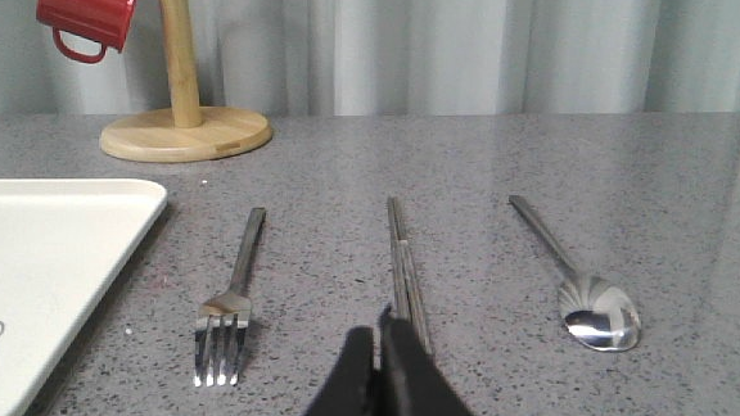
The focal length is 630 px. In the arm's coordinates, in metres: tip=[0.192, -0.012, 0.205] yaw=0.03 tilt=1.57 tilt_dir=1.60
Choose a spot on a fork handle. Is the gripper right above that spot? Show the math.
Fork handle: at (249, 243)
Where the gripper would land: below the picture
Error right in the picture ≈ -0.081 m
Error up in the picture ≈ 0.251 m
Picture right, in the arm's axes = (cos(yaw), sin(yaw)) = (cos(0.03), sin(0.03)) = (1.000, 0.030)
Picture up, in the arm's axes = (-sin(yaw), cos(yaw)) = (-0.030, 1.000)
Move = error right * picture right + error up * picture up = -0.081 * (1.000, 0.030) + 0.251 * (-0.030, 1.000) = (-0.089, 0.249) m
Target = tip + move = (0.192, -0.012) + (-0.089, 0.249) = (0.103, 0.237) m
Length of the move = sqrt((-0.089)^2 + 0.249^2) = 0.264 m
Lined up (within 0.02 m)? 0.264 >= 0.02, so no
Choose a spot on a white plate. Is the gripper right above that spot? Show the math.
White plate: at (46, 243)
Where the gripper would land: below the picture
Error right in the picture ≈ -0.201 m
Error up in the picture ≈ 0.250 m
Picture right, in the arm's axes = (cos(yaw), sin(yaw)) = (cos(0.03), sin(0.03)) = (1.000, 0.030)
Picture up, in the arm's axes = (-sin(yaw), cos(yaw)) = (-0.030, 1.000)
Move = error right * picture right + error up * picture up = -0.201 * (1.000, 0.030) + 0.250 * (-0.030, 1.000) = (-0.209, 0.244) m
Target = tip + move = (0.192, -0.012) + (-0.209, 0.244) = (-0.017, 0.232) m
Length of the move = sqrt((-0.209)^2 + 0.244^2) = 0.321 m
Lined up (within 0.02 m)? 0.321 >= 0.02, so no
